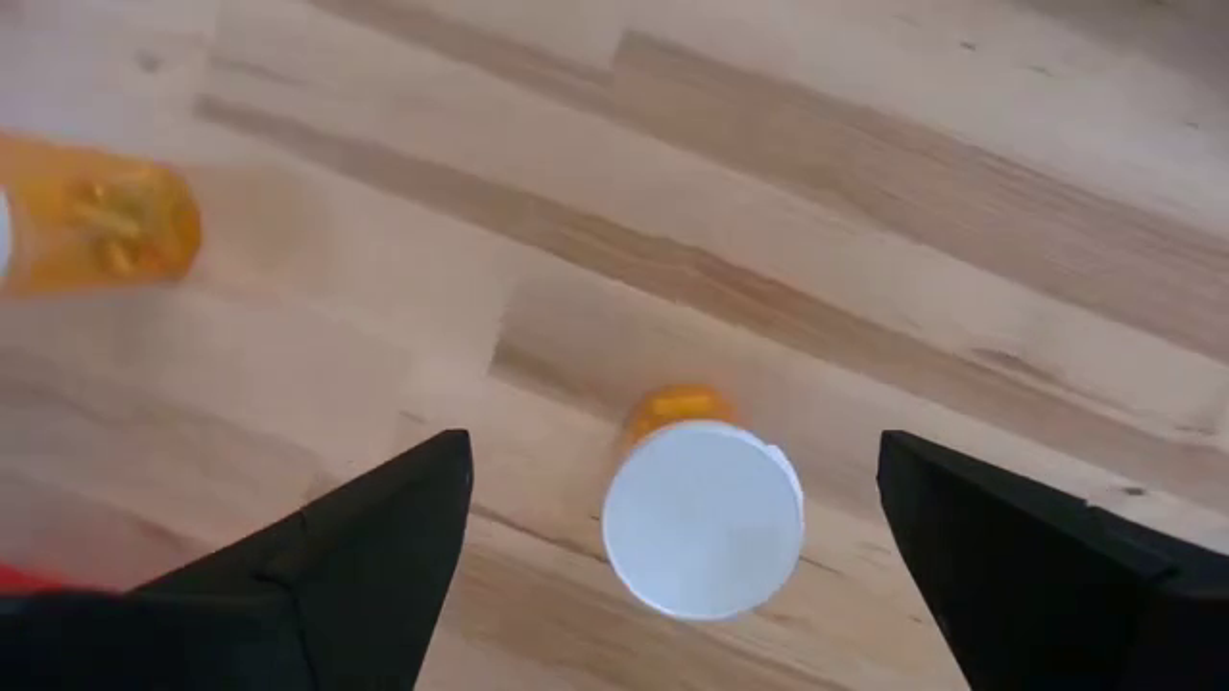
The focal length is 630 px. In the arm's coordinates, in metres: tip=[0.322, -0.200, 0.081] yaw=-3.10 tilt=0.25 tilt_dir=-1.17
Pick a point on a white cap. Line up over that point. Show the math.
White cap: at (701, 515)
Where the gripper would land: (686, 417)
Error right in the picture ≈ 0.003 m
Error up in the picture ≈ -0.021 m
Picture right, in the arm's axes = (cos(yaw), sin(yaw)) = (cos(-3.10), sin(-3.10)) = (-0.999, -0.042)
Picture up, in the arm's axes = (-sin(yaw), cos(yaw)) = (0.042, -0.999)
Move = error right × picture right + error up × picture up = 0.003 × (-0.999, -0.042) + (-0.021) × (0.042, -0.999) = (-0.004, 0.021) m
New position = tip + move = (0.322, -0.200) + (-0.004, 0.021) = (0.318, -0.179) m
Length of the move = √((-0.004)² + 0.021²) = 0.021 m
Lined up before moving (within 0.02 m)? 0.021 ≥ 0.02, so no
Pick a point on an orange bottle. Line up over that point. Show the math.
Orange bottle: at (100, 217)
Where the gripper would land: (686, 417)
Error right in the picture ≈ -0.152 m
Error up in the picture ≈ 0.045 m
Picture right, in the arm's axes = (cos(yaw), sin(yaw)) = (cos(-3.10), sin(-3.10)) = (-0.999, -0.042)
Picture up, in the arm's axes = (-sin(yaw), cos(yaw)) = (0.042, -0.999)
Move = error right × picture right + error up × picture up = -0.152 × (-0.999, -0.042) + 0.045 × (0.042, -0.999) = (0.154, -0.039) m
New position = tip + move = (0.322, -0.200) + (0.154, -0.039) = (0.476, -0.239) m
Length of the move = √(0.154² + (-0.039)²) = 0.159 m
Lined up before moving (within 0.02 m)? 0.159 ≥ 0.02, so no
